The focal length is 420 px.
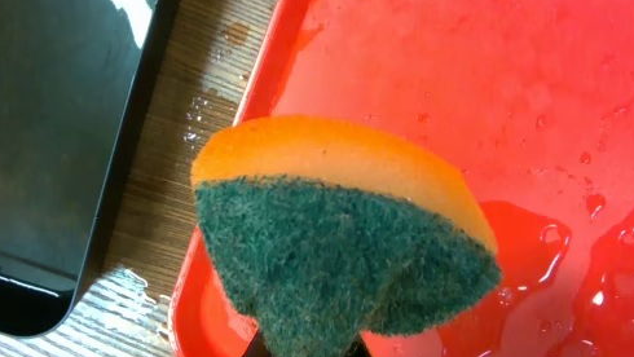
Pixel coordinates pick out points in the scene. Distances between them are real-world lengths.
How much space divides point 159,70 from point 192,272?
0.11 meters

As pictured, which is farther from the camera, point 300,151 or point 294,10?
point 294,10

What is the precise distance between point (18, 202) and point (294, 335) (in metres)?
0.22

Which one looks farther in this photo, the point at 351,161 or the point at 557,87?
the point at 557,87

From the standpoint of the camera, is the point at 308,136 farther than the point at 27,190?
No

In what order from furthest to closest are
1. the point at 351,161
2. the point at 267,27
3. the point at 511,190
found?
the point at 511,190 > the point at 267,27 > the point at 351,161

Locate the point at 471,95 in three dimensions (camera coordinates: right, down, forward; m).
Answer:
(0.081, -0.044, 0.221)

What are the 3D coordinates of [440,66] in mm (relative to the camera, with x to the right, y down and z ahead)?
(64, -58, 219)

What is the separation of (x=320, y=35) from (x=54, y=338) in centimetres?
22.3

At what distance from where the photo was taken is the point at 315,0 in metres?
0.21

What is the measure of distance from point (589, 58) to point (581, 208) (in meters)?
0.08

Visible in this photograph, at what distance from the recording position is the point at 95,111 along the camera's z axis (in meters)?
0.22

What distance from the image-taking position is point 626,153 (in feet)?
0.74

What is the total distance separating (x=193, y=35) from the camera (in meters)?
0.22

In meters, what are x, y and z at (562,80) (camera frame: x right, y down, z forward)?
(0.128, -0.051, 0.221)

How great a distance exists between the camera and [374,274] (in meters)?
0.07

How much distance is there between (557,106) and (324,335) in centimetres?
21.1

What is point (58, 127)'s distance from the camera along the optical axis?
0.711 ft

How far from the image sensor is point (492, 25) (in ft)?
0.71

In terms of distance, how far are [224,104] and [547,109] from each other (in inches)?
6.71

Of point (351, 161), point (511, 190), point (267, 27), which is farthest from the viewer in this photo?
point (511, 190)

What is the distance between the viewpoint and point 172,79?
0.22m

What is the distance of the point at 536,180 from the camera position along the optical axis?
0.23m
